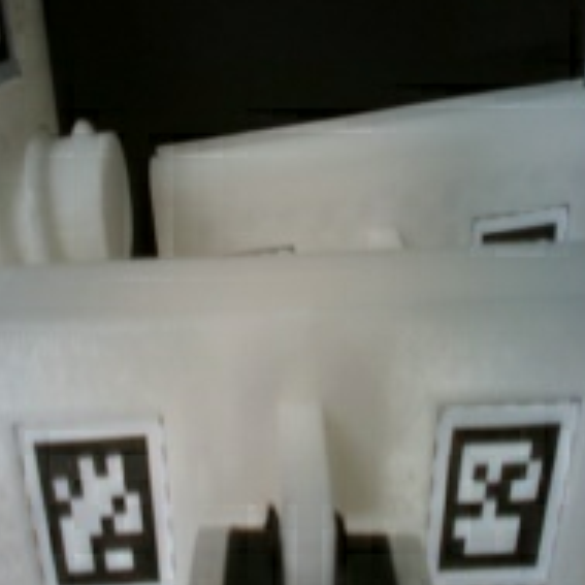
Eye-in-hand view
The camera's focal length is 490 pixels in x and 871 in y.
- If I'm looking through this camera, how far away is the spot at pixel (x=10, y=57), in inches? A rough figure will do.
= 5
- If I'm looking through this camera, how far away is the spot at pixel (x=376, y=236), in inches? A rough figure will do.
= 5
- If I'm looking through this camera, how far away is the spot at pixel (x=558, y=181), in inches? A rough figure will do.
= 5
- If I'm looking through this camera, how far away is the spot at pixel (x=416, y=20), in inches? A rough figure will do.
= 5
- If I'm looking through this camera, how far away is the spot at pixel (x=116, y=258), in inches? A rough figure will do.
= 5
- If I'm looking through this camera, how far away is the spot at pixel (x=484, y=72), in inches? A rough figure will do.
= 6
